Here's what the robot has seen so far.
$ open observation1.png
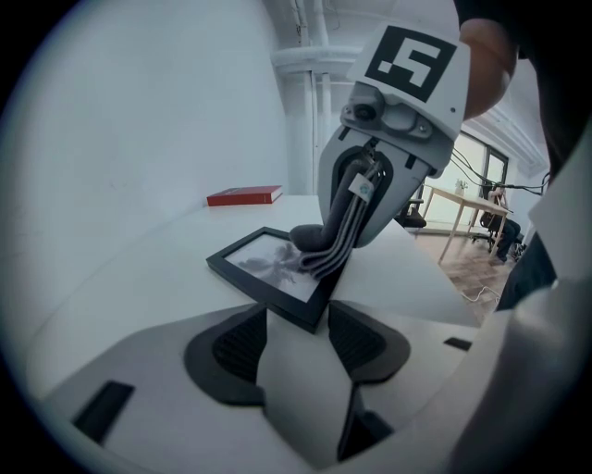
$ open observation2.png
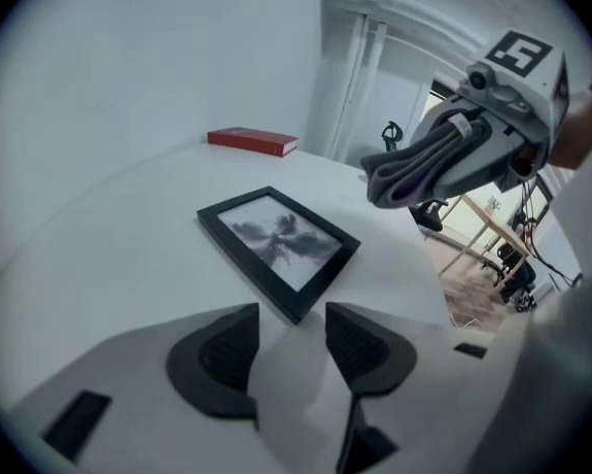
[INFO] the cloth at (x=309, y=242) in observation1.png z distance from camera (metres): 0.136
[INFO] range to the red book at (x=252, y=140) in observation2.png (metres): 0.370
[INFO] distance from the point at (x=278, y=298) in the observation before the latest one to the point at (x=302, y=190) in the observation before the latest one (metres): 1.868
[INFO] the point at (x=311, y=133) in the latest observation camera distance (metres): 1.535
